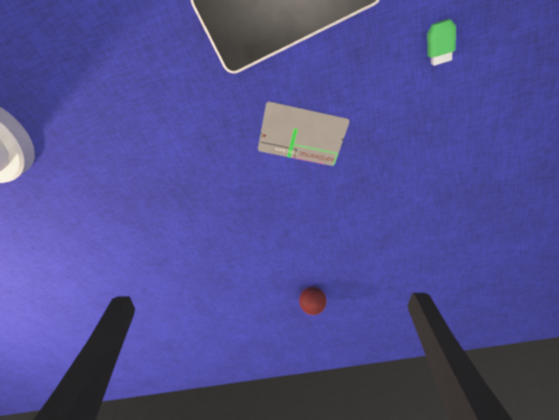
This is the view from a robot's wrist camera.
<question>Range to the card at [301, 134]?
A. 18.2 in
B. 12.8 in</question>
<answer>B.</answer>
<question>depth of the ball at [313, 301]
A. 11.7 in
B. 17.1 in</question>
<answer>B.</answer>
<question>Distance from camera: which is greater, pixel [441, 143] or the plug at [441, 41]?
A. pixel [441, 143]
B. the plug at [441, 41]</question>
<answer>A.</answer>
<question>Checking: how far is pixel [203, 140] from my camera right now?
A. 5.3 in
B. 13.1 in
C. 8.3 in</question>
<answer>B.</answer>
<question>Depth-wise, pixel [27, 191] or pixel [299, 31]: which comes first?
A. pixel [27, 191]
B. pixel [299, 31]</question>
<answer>B.</answer>
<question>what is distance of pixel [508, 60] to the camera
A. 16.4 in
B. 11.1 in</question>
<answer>B.</answer>
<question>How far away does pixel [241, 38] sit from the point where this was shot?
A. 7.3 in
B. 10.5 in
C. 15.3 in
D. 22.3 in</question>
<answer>B.</answer>
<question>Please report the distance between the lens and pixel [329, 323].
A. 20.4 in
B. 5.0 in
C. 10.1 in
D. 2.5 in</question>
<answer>A.</answer>
